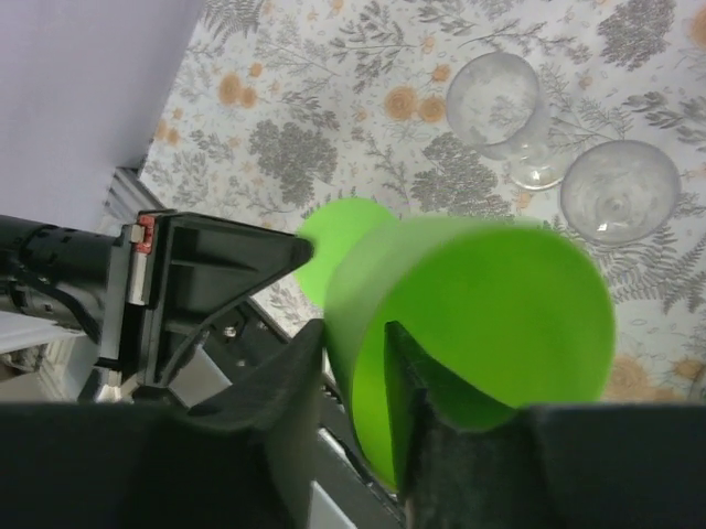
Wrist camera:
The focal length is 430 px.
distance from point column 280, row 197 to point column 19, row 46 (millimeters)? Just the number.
401
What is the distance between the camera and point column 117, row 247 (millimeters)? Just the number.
228
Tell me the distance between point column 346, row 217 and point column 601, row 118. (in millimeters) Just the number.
291
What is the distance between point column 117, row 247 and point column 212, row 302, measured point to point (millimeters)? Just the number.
59
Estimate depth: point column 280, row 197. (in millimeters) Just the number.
596
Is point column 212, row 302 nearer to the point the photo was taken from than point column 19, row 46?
yes
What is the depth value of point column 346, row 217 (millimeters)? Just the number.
266
